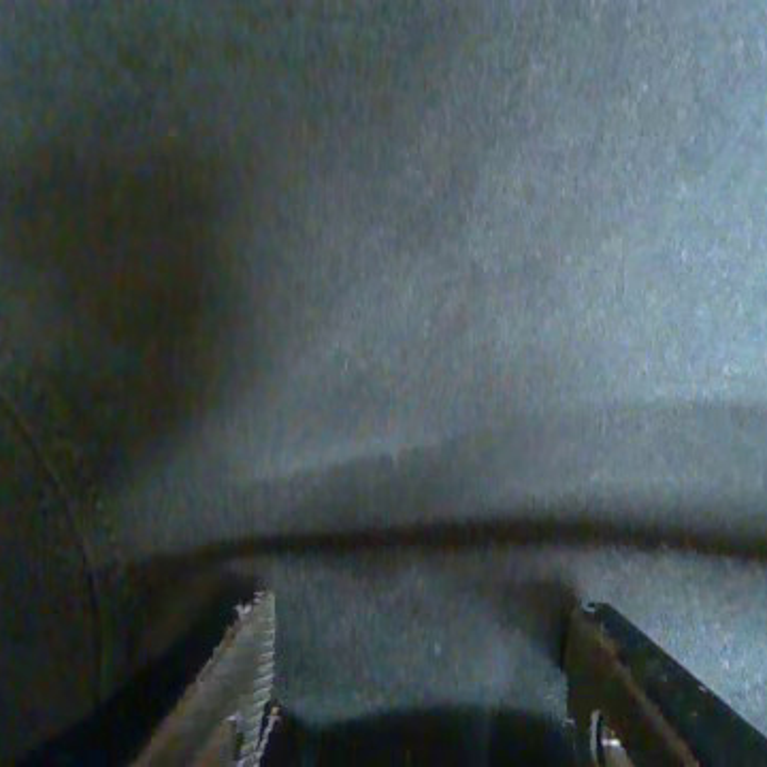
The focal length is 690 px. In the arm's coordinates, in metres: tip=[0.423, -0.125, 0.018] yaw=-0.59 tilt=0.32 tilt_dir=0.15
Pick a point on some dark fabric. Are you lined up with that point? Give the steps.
Dark fabric: at (99, 214)
Where the gripper would land: (412, 611)
Offset right in the picture ≈ -0.038 m
Offset up in the picture ≈ 0.055 m
Picture right, in the arm's axes = (cos(yaw), sin(yaw)) = (cos(-0.59), sin(-0.59)) = (0.831, -0.556)
Picture up, in the arm's axes = (-sin(yaw), cos(yaw)) = (0.556, 0.831)
Move = offset right * picture right + offset up * picture up = -0.038 * (0.831, -0.556) + 0.055 * (0.556, 0.831) = (-0.001, 0.067) m
Goal = tip + move = (0.423, -0.125) + (-0.001, 0.067) = (0.422, -0.058) m
Length of the move = sqrt((-0.001)^2 + 0.067^2) = 0.067 m
Lined up (within 0.02 m)? 0.067 >= 0.02, so no
